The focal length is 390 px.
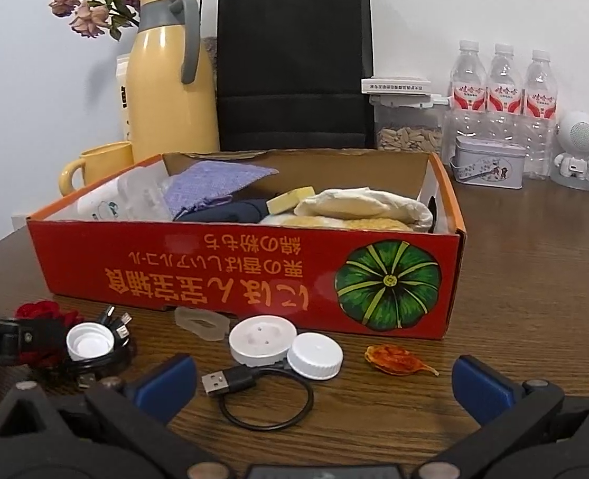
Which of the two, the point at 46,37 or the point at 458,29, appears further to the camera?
the point at 46,37

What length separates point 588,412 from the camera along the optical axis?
6.7 centimetres

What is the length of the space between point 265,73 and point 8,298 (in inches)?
19.43

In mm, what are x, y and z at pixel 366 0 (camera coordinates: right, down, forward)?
(107, -385, 539)

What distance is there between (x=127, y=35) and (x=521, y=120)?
0.830 m

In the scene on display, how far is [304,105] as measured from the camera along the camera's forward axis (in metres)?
0.595

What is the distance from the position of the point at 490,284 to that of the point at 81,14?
0.708m

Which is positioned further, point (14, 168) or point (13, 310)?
point (14, 168)

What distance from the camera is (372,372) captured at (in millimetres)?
202

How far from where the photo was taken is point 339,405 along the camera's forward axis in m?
0.183

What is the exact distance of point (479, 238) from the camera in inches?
14.08

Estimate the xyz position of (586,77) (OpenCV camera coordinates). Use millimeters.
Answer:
(506, -301, 509)

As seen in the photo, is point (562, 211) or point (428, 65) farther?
point (428, 65)

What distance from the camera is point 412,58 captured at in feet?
2.011

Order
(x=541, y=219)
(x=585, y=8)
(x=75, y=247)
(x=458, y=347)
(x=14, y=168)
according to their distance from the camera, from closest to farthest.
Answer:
(x=458, y=347) → (x=75, y=247) → (x=541, y=219) → (x=585, y=8) → (x=14, y=168)

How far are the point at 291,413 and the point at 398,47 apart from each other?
63.0cm

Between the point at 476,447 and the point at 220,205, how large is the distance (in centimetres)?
27.9

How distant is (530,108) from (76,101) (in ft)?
3.345

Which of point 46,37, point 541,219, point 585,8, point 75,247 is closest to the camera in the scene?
point 75,247

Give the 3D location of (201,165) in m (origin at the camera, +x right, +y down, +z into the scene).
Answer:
(-0.103, -0.081, 0.420)

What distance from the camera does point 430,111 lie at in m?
0.525

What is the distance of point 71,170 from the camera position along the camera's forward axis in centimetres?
52.7

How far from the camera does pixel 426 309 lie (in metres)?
0.212
